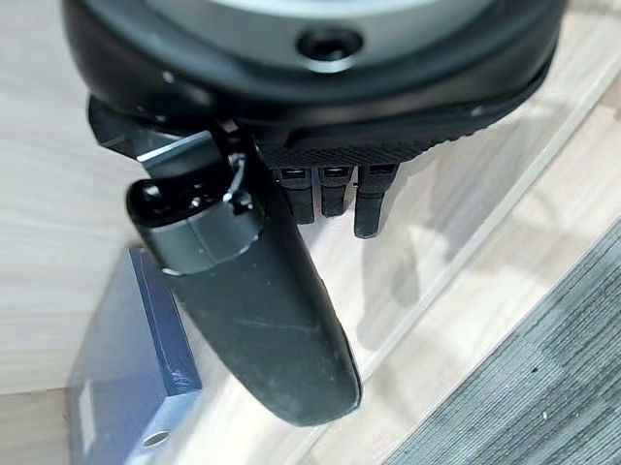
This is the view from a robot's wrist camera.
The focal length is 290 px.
| the spot at pixel [602, 396] to the spot at pixel [503, 97] straight line (centimetres) | 87.8 |
| camera-to-spot at pixel [332, 348] distance (centimetres) | 7.7 |
| the spot at pixel [415, 225] vs the spot at pixel [276, 365] closest | spot at pixel [276, 365] |
| the spot at pixel [602, 396] depth estimate (centimetres) | 61.1 |
| lens-to-spot at pixel [448, 149] distance (centimetres) | 15.2 |
